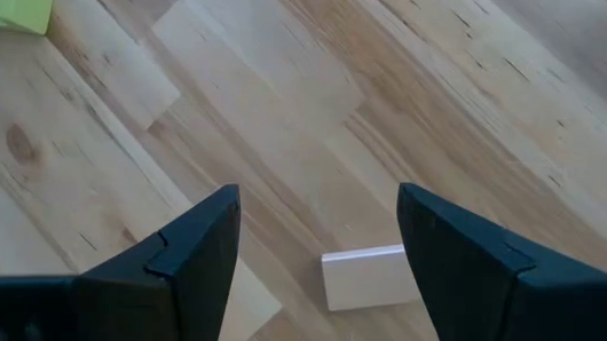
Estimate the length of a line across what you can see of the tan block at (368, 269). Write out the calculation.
Actual size: about 3.6 cm
Endpoints: (366, 248), (373, 306)
Size in pixels = sqrt((373 - 366)^2 + (306 - 248)^2) = 58 px
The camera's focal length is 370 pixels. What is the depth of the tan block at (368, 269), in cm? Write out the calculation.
Depth = focal length * actual size / size in pixels = 370 * 3.6 / 58 = 23.0 cm
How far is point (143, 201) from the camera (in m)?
0.245
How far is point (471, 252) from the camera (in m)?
0.070
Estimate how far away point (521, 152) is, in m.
0.219
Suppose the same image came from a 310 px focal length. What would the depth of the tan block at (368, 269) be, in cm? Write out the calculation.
Depth = focal length * actual size / size in pixels = 310 * 3.6 / 58 = 19.2 cm
